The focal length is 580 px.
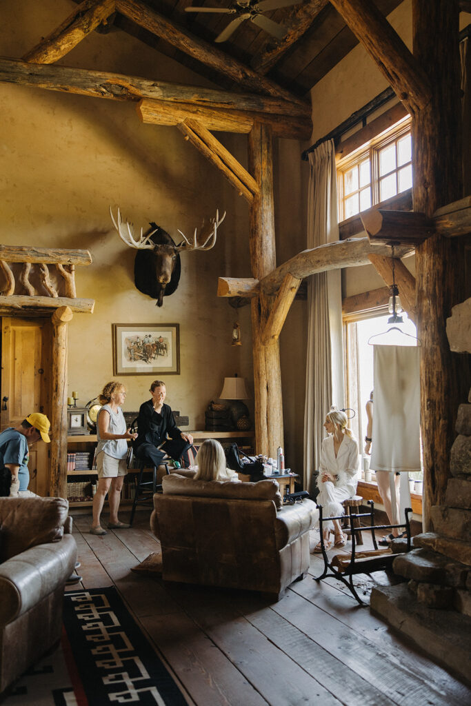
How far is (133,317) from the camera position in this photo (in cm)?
834

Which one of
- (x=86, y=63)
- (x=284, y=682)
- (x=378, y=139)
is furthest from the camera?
(x=86, y=63)

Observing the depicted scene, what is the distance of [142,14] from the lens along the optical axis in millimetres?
7184

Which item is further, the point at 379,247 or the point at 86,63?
the point at 86,63

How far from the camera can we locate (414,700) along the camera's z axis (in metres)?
2.81

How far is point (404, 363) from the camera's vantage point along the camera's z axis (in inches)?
191

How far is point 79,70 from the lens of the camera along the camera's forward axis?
705cm

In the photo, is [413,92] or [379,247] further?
[379,247]

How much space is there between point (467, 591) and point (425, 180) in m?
2.97

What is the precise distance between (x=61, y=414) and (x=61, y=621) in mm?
4021

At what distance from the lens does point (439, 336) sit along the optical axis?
14.3ft

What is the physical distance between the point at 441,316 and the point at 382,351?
649mm

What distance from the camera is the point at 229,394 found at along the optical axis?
27.2 feet

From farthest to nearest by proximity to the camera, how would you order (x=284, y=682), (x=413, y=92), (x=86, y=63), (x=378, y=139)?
(x=86, y=63) → (x=378, y=139) → (x=413, y=92) → (x=284, y=682)

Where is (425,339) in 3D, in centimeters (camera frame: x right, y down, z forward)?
(147, -10, 448)

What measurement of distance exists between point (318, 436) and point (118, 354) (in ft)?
9.85

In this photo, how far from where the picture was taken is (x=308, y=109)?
807 cm

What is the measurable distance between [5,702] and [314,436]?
5275mm

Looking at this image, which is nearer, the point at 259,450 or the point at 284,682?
the point at 284,682

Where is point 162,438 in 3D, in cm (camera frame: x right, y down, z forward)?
(-87, 101, 687)

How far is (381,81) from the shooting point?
6.53 metres

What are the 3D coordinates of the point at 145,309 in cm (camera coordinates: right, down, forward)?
(-131, -64, 840)

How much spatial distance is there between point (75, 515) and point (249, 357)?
3.36 meters
